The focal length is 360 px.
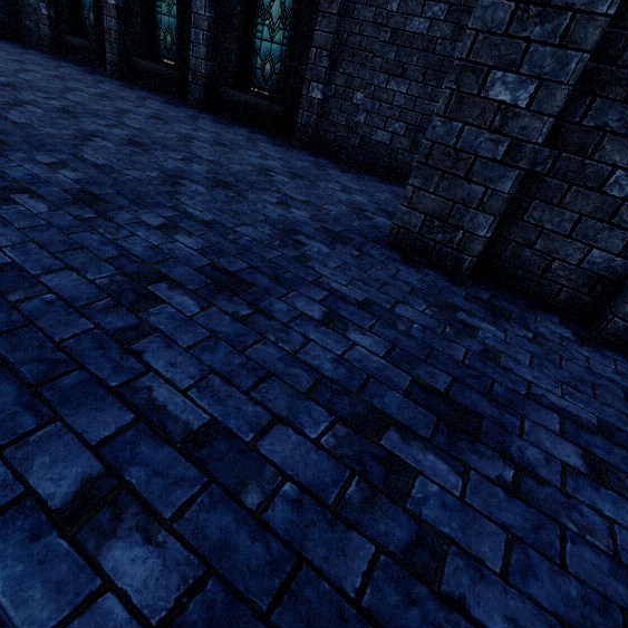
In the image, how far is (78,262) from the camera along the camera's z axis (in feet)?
6.68

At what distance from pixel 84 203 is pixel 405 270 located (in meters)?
2.65

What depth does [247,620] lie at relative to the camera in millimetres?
911

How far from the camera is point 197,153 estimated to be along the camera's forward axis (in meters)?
4.80

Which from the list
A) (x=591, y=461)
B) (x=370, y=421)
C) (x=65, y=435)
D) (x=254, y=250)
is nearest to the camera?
(x=65, y=435)

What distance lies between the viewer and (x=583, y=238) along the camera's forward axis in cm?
299

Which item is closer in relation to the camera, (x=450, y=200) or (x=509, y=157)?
(x=509, y=157)

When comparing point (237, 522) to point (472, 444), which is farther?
point (472, 444)

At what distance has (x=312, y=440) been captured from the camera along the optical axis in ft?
4.70

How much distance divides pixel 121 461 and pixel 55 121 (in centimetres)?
506

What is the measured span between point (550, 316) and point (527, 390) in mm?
1358

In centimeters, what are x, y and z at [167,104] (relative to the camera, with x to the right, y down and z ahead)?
(-315, -449, 764)

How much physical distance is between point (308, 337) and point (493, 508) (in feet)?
3.71

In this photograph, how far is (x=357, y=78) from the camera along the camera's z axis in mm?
6244

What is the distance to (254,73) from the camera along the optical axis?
7644 mm

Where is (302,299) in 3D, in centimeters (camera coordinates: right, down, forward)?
(-8, -9, 233)

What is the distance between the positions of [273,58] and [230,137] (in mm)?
2460

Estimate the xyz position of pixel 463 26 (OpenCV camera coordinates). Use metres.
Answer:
(2.14, -4.13, 5.28)

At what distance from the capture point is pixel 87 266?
2030 millimetres

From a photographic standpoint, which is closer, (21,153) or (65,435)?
(65,435)

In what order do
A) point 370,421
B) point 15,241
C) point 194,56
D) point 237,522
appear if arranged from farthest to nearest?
point 194,56 → point 15,241 → point 370,421 → point 237,522

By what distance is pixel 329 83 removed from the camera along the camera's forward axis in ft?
21.3
